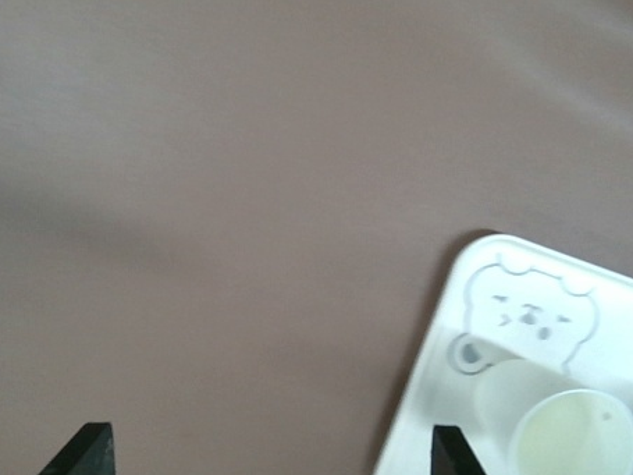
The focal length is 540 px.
The surface at column 317, row 287 from the surface at column 575, row 185, distance? I need it in millimetres. Format: JSON
Answer:
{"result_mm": 195}
The surface at column 322, row 172 from the surface at column 163, row 149, distance? I need it in millimetres. Format: JSON
Answer:
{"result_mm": 106}
The surface at column 455, row 70 from the surface at column 209, row 110, distance? I need it in millimetres. Format: JSON
Answer:
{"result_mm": 167}
Tell me if the surface at column 575, row 185 is beyond 700 millimeters from the camera. Format: JSON
Answer:
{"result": false}
Camera distance of the surface at column 267, row 199? I need it in millimetres. Format: JSON
Answer:
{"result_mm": 363}
Give me the depth of the surface at column 322, row 172. I need it in millimetres. Format: JSON
Answer:
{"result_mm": 365}
The surface at column 317, row 287 — depth? I need it in millimetres. Format: JSON
Answer:
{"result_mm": 372}
Tell me how far into the scene the surface at column 163, row 149 sits, measured from the camera. I need it in millimetres. Format: JSON
Answer:
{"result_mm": 354}
